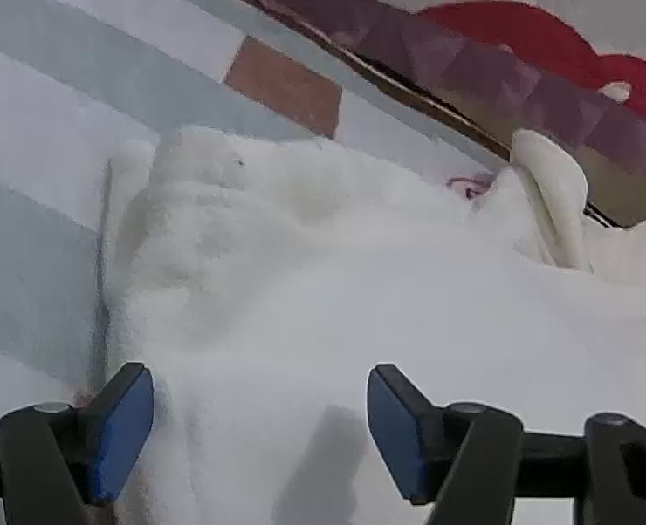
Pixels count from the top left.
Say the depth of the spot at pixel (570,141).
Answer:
~46.5 cm
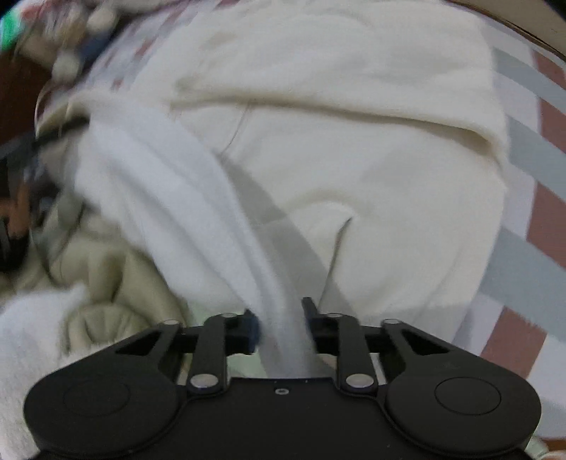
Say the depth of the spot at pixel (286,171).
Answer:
~24.2 cm
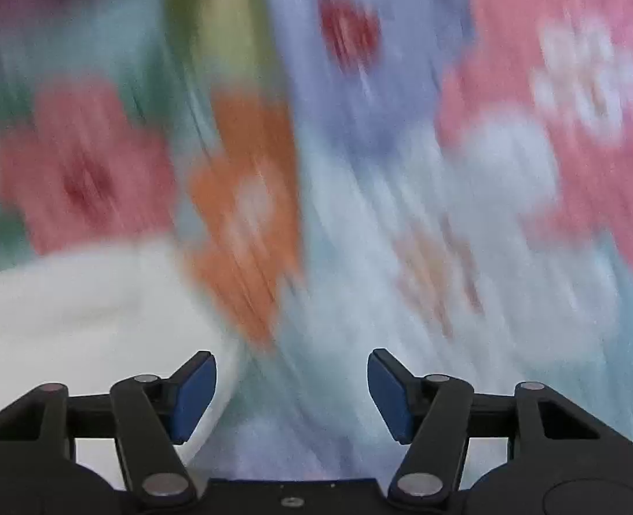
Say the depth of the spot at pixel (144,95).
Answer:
~27.2 cm
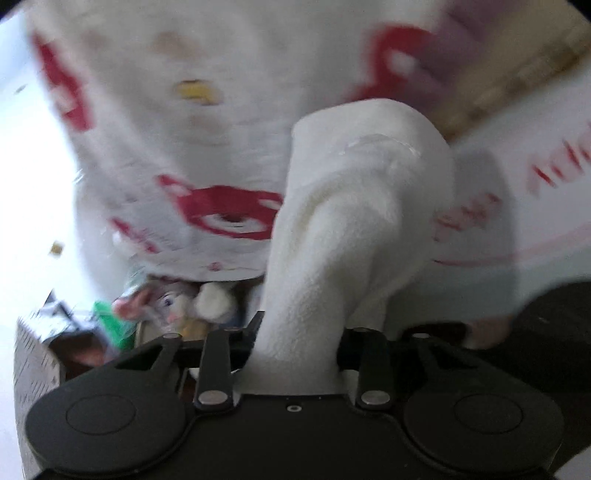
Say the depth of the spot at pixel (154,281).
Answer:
~93.7 cm
